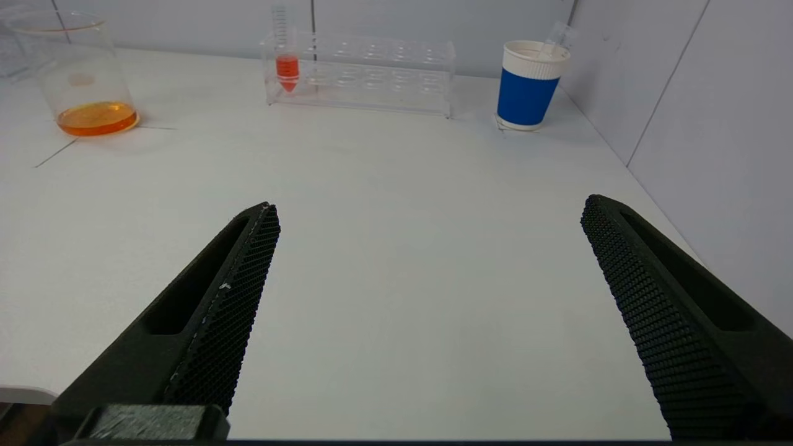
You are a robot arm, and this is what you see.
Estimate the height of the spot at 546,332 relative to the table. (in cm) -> Its height is 0.0 cm.
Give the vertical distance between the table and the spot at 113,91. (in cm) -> Its height is 4.1 cm.
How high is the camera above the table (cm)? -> It's 21.3 cm up.
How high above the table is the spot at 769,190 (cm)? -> It's 7.7 cm up.
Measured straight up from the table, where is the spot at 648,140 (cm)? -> Its height is 3.9 cm.
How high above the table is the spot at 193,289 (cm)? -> It's 14.2 cm up.
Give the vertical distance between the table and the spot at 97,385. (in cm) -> Its height is 14.8 cm.
